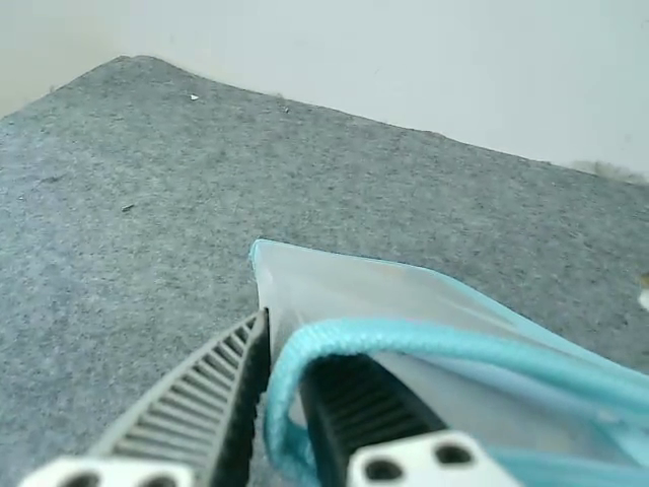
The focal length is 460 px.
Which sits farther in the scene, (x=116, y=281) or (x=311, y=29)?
(x=311, y=29)

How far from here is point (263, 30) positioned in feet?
1.388

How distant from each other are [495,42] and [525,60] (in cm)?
2.8

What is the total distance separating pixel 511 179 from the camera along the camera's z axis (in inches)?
14.61

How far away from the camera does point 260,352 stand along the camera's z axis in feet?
0.376

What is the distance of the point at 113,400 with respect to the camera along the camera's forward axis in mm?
226

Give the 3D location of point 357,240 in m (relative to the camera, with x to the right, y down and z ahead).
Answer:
(0.023, -0.003, 0.311)

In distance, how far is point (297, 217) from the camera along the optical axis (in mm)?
325

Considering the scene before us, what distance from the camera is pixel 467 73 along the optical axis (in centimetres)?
37.8

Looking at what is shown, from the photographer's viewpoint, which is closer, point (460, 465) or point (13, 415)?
point (460, 465)

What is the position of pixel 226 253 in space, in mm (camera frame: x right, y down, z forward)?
(-63, 5, 297)

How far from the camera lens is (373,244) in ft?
1.019

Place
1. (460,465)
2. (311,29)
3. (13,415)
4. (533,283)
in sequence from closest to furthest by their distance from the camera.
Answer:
(460,465), (13,415), (533,283), (311,29)

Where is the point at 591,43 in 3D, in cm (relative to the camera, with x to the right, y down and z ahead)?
(19.5, -14.7, 33.3)

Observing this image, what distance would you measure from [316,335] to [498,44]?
0.339 metres

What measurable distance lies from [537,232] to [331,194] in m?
0.151

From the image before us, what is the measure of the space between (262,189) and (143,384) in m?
0.164

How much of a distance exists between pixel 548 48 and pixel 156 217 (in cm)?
31.4

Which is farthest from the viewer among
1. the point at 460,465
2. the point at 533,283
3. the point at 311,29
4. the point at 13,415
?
the point at 311,29

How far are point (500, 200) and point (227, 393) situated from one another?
12.07 inches

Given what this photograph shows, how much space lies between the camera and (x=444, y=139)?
16.05 inches

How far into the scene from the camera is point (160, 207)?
323mm
